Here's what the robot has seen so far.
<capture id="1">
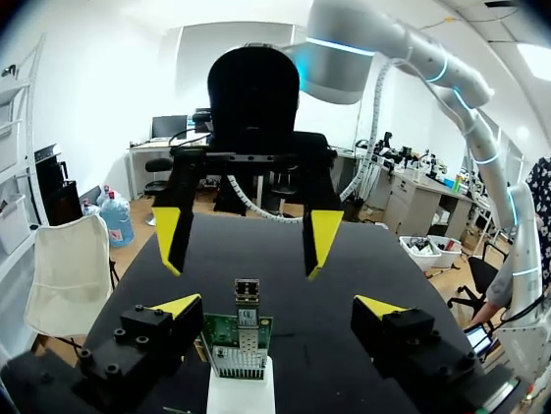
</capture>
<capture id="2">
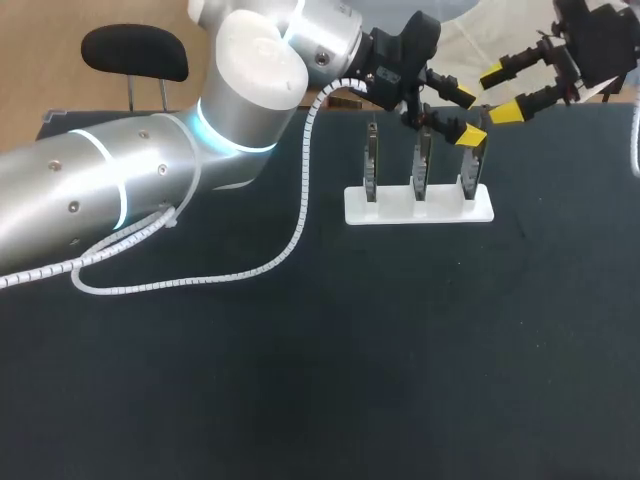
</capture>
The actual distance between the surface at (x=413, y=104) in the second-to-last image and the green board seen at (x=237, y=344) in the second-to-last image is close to 3.5 metres.
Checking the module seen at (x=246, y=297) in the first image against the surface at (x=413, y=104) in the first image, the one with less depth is the module seen at (x=246, y=297) in the first image.
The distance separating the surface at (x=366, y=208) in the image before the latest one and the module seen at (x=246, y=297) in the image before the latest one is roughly 2.6 metres.
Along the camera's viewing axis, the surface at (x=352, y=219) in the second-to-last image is 2.4 metres out.
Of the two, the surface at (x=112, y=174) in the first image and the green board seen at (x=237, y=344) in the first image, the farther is the surface at (x=112, y=174) in the first image.
